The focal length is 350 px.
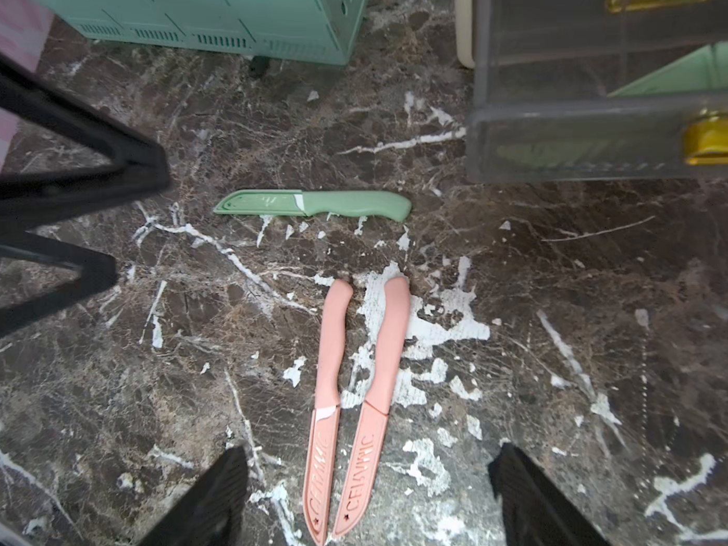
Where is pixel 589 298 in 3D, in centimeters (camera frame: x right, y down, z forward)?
(14.4, 1.5, 22.2)

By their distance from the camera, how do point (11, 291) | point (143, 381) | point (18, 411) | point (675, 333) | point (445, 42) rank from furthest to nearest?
point (11, 291) > point (18, 411) > point (143, 381) > point (445, 42) > point (675, 333)

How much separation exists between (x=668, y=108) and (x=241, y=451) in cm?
15.0

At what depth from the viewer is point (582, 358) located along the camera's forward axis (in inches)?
8.58

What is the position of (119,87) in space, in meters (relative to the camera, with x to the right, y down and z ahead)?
(-0.258, -0.183, 0.372)

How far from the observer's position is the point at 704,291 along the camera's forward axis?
0.675 ft

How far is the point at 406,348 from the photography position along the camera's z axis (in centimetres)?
25.0

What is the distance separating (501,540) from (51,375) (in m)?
0.406

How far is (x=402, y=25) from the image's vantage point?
28.9cm

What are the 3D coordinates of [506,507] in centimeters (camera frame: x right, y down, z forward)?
(3.7, 5.6, 9.0)

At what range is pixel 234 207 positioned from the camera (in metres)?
0.303

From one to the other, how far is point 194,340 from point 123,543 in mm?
162

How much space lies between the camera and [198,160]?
327mm

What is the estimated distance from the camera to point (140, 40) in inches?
14.31

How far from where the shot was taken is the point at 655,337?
0.686 feet

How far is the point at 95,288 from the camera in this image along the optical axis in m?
0.159

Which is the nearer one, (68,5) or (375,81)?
(375,81)

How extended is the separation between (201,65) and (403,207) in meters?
0.253

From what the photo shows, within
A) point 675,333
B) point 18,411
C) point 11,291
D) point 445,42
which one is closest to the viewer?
point 675,333

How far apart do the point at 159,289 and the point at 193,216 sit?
6.9 cm

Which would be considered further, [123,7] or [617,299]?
[123,7]

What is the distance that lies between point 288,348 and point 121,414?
0.551 ft

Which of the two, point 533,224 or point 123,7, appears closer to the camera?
point 533,224
